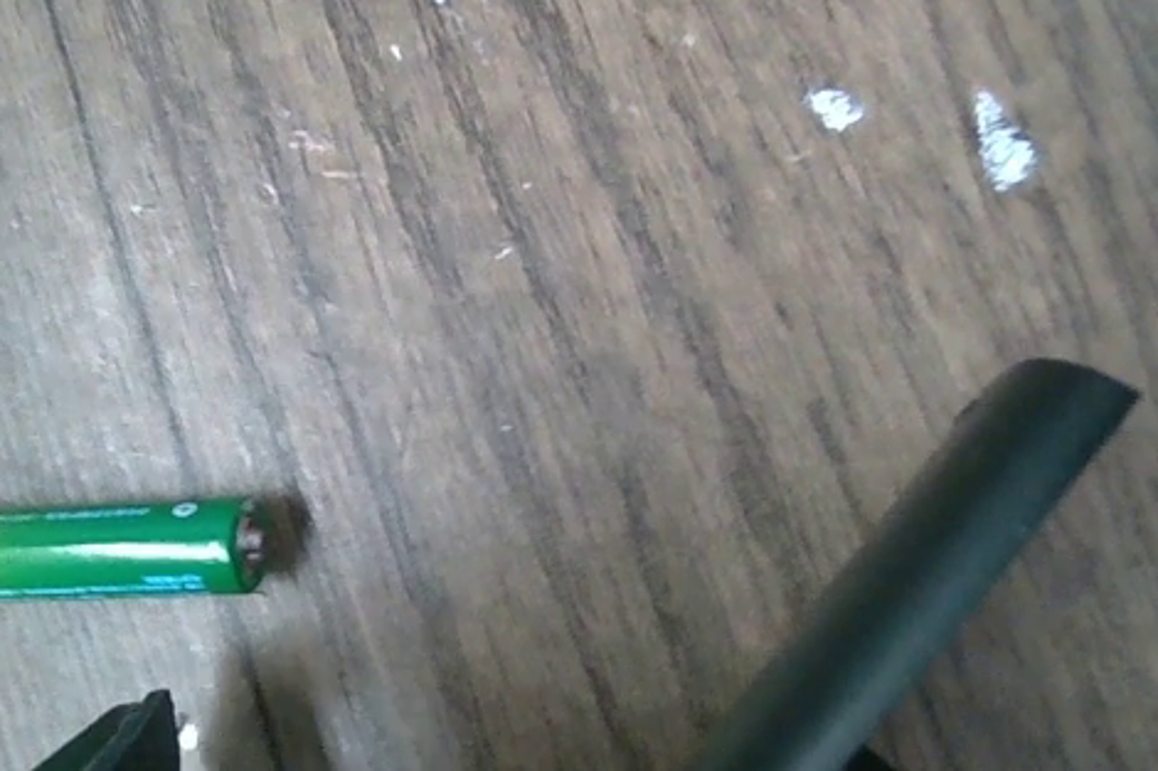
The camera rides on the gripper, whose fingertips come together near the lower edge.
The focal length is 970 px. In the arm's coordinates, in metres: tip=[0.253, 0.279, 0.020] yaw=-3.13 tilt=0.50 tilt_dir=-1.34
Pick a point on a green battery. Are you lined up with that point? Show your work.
Green battery: pixel (195, 545)
Spot straight below the gripper: (514, 742)
Gap right in the image: about -0.032 m
Gap up in the image: about 0.021 m
Image right, in the arm's axes = (cos(yaw), sin(yaw)) = (cos(-3.13), sin(-3.13)) = (-1.000, -0.012)
Image up, in the arm's axes = (-sin(yaw), cos(yaw)) = (0.012, -1.000)
Move = gap right * image right + gap up * image up = -0.032 * (-1.000, -0.012) + 0.021 * (0.012, -1.000) = (0.032, -0.021) m
Target = tip + move = (0.253, 0.279) + (0.032, -0.021) = (0.285, 0.258) m
Length of the move = sqrt(0.032^2 + (-0.021)^2) = 0.038 m
Lined up (within 0.02 m)? 0.038 >= 0.02, so no
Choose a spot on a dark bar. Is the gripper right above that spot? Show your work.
Dark bar: pixel (898, 602)
Spot straight below the gripper: (514, 742)
Gap right in the image: about 0.031 m
Gap up in the image: about 0.020 m
Image right, in the arm's axes = (cos(yaw), sin(yaw)) = (cos(-3.13), sin(-3.13)) = (-1.000, -0.012)
Image up, in the arm's axes = (-sin(yaw), cos(yaw)) = (0.012, -1.000)
Move = gap right * image right + gap up * image up = 0.031 * (-1.000, -0.012) + 0.020 * (0.012, -1.000) = (-0.031, -0.020) m
Target = tip + move = (0.253, 0.279) + (-0.031, -0.020) = (0.222, 0.259) m
Length of the move = sqrt((-0.031)^2 + (-0.020)^2) = 0.037 m
Lined up (within 0.02 m)? 0.037 >= 0.02, so no
